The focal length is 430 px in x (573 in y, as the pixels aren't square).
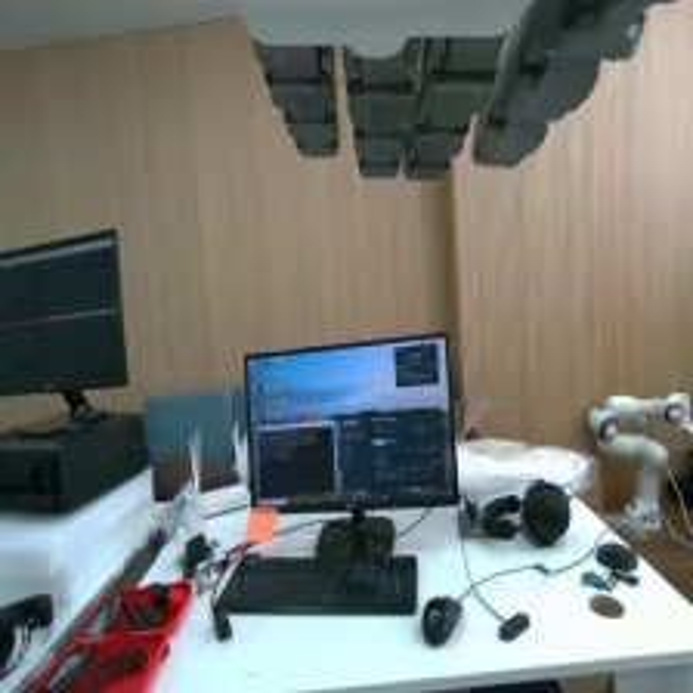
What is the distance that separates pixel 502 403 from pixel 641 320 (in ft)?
3.232

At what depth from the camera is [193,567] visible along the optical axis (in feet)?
3.518

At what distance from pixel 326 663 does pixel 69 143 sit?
3000mm

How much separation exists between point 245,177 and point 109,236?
5.558 feet

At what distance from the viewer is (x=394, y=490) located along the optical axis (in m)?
1.076

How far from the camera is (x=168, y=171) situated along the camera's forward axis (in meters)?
2.735

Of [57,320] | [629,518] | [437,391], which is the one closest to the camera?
[437,391]

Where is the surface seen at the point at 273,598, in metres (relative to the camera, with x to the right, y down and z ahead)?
(-0.170, 0.420, 0.929)

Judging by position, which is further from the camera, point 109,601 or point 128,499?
point 128,499

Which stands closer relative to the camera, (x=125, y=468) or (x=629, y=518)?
(x=125, y=468)

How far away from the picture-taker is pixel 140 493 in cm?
131.1

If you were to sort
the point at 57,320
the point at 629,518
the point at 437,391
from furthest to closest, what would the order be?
the point at 629,518
the point at 57,320
the point at 437,391

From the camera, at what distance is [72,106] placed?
270.4 centimetres

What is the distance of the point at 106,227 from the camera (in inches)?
109.12

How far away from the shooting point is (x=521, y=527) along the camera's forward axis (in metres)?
1.096

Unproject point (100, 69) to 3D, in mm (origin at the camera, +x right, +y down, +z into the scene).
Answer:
(-1604, -1332, 2690)

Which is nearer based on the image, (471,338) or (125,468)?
(125,468)

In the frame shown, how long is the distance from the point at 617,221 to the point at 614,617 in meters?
2.386

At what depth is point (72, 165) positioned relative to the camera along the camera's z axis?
107.67 inches

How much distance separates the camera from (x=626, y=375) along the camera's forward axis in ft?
8.843

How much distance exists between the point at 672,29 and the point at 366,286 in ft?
7.253

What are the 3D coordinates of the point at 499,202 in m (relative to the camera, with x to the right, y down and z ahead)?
(0.911, -0.661, 2.593)

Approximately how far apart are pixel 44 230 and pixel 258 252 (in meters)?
1.419
